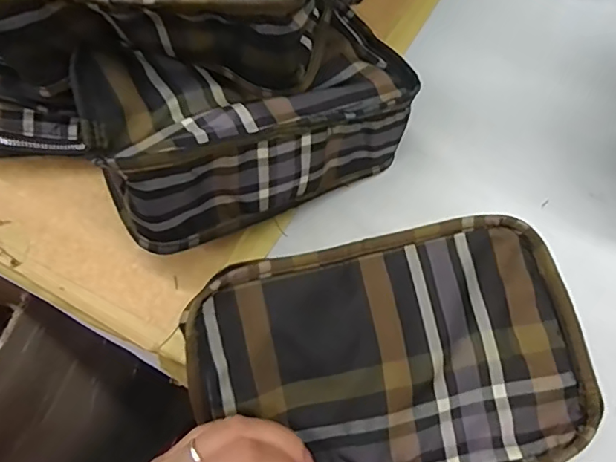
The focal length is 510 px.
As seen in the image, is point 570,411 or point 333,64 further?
point 333,64

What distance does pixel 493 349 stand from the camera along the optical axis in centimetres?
23.4

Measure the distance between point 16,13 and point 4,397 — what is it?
1.059 ft

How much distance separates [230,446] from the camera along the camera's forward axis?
0.220m

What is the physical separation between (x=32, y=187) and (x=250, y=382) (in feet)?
0.716

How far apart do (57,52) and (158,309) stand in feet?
0.542

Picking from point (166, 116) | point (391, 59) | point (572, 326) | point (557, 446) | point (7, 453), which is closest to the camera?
point (557, 446)

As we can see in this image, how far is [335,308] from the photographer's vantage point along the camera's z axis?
0.263 m

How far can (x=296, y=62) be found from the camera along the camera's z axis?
290 millimetres

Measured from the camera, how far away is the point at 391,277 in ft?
0.875

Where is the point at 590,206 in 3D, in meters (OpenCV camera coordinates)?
(0.192, -0.016, 0.342)

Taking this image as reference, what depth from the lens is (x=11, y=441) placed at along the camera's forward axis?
0.459 meters

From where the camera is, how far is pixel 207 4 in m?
0.251

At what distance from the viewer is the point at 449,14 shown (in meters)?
0.442

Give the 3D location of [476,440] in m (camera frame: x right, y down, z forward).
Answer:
(0.077, 0.095, 0.226)

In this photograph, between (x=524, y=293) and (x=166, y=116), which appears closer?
(x=524, y=293)

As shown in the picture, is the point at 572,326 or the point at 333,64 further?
the point at 333,64

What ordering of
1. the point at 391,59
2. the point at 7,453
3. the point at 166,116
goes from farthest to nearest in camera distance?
the point at 7,453
the point at 391,59
the point at 166,116

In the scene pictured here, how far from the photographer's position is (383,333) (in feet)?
0.854

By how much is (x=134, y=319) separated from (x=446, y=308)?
18.2cm

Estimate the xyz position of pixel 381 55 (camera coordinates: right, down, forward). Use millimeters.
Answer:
(48, -113, 331)

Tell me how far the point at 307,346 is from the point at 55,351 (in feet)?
1.145

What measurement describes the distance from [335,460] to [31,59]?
286mm
